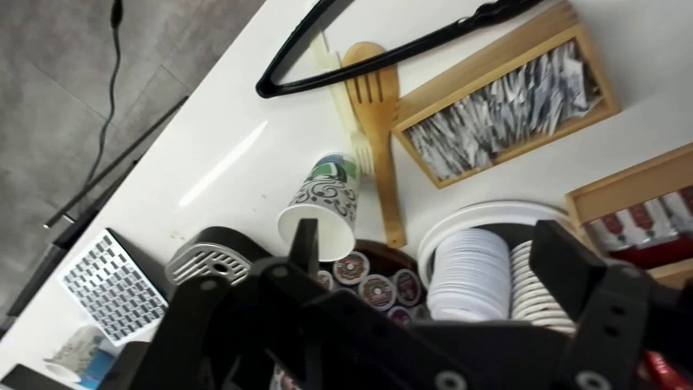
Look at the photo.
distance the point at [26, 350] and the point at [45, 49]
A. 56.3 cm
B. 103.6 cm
B

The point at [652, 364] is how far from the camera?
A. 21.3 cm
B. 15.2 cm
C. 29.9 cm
C

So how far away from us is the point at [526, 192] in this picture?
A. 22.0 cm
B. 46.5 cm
B

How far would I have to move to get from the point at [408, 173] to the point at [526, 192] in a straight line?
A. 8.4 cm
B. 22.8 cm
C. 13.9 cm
C

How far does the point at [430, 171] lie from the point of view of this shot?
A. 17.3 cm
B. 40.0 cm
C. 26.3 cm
B

